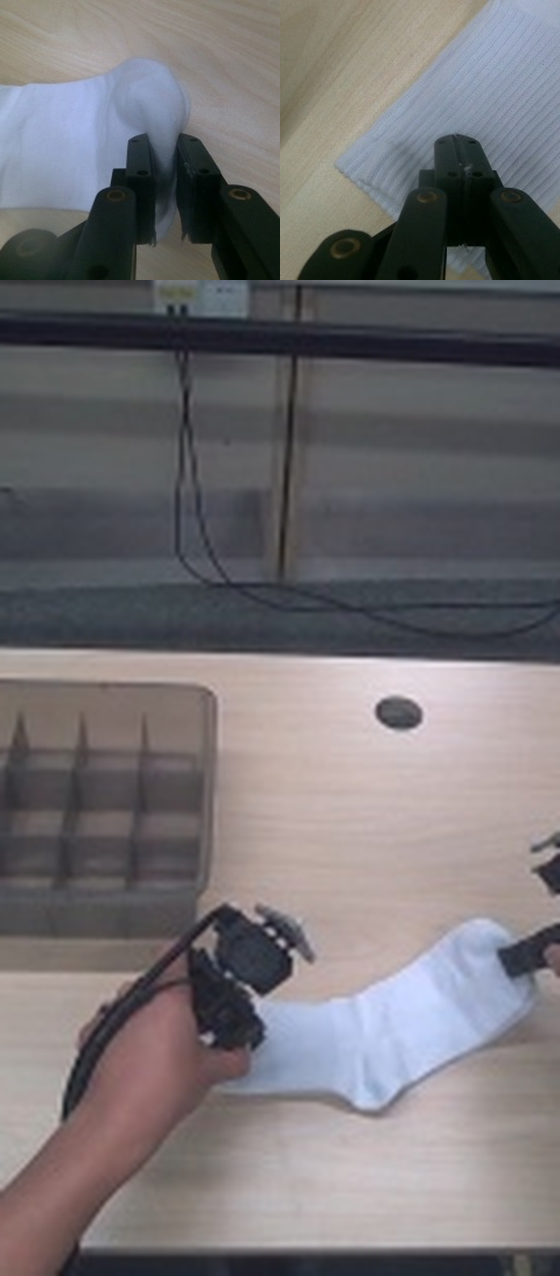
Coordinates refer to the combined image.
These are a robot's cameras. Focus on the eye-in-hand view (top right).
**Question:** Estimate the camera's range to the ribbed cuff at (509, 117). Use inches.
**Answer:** Approx. 4.0 in.

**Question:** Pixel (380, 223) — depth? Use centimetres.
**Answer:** Approx. 11.6 cm.

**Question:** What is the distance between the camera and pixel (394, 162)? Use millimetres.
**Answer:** Approx. 107 mm.

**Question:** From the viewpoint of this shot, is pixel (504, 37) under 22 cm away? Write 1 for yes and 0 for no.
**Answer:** 1

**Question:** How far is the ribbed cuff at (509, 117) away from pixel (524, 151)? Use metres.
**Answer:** Approx. 0.015 m.

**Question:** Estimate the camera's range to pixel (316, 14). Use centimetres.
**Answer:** Approx. 11.7 cm.

